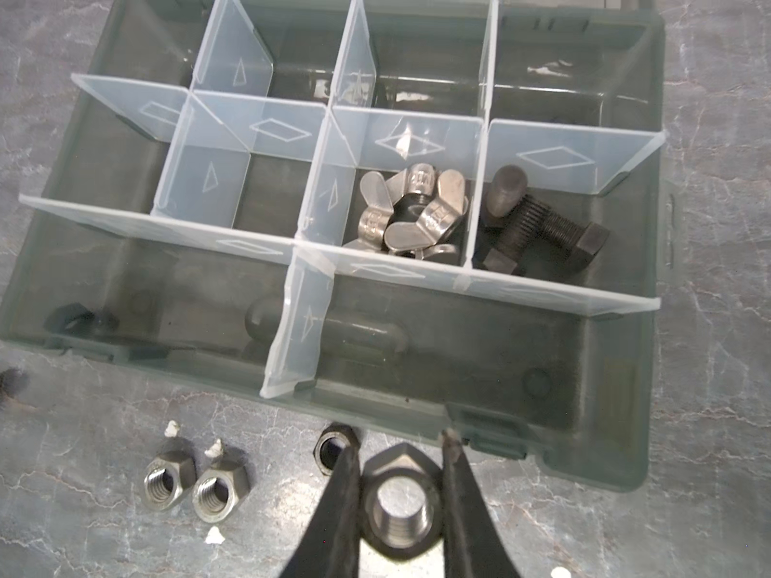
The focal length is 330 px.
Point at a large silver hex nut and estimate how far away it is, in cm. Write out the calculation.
Location: (171, 470)
Edge pixels: (149, 465), (185, 493)
Size in the image = sqrt((185 - 149)**2 + (493 - 465)**2) = 46 px
True size ~ 2.5 cm
Depth = focal length * true size / size in the image = 330 * 2.5 / 46 = 17.9 cm
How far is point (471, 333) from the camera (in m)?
0.180
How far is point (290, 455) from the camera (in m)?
0.180
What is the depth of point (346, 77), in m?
0.161
